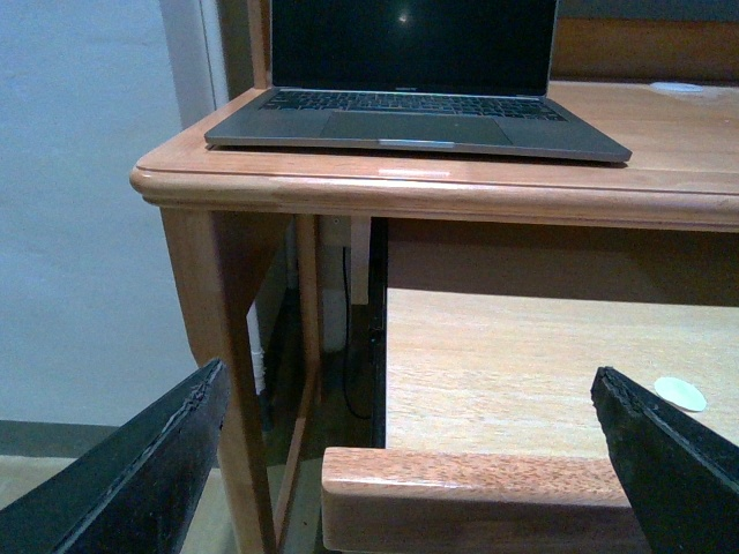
What's the camera depth reading for pixel (501,359)?
(A) 5.5 inches (B) 10.6 inches
B
Depth estimate for pixel (494,113), please.
(A) 16.5 inches (B) 8.7 inches
A
Is pixel (409,148) more in the foreground than pixel (25,456)?
(A) Yes (B) No
A
What is the depth value of pixel (694,331)?
(A) 11.8 inches (B) 23.9 inches
A
depth of pixel (458,291)
(A) 5.9 inches (B) 13.0 inches
B
What's the depth to pixel (437,315)?
(A) 19.8 inches (B) 32.7 inches (C) 12.0 inches
C
need distance pixel (494,113) to pixel (458,291)
(A) 7.5 inches (B) 12.0 inches
A
